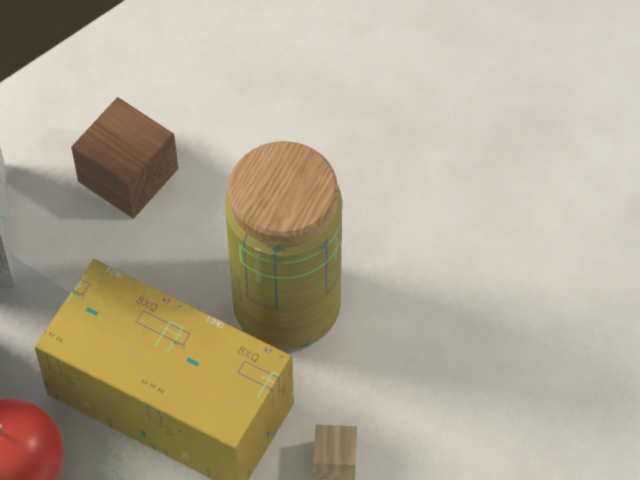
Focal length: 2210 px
Query: In the actual world, the jar at (285, 244) is how far from the cube at (335, 452)? Reply in plain English.
Result: They're about 14 centimeters apart.
Query: How much distance lies between point (3, 233) and the box at (166, 374), point to point? Reply in plain English.
Result: Estimated: 15 centimeters.
Query: Straight-line distance, point (327, 135) to the block at (125, 157)? Reply in plain English.
Result: My estimate is 14 centimeters.
Query: Determine the distance from point (69, 8) to point (422, 155). Reply in plain English.
Result: That's roughly 77 centimeters.
Query: Please report the distance between the lens and the block at (125, 157). Reply in plain English.
Result: It's 137 centimeters away.
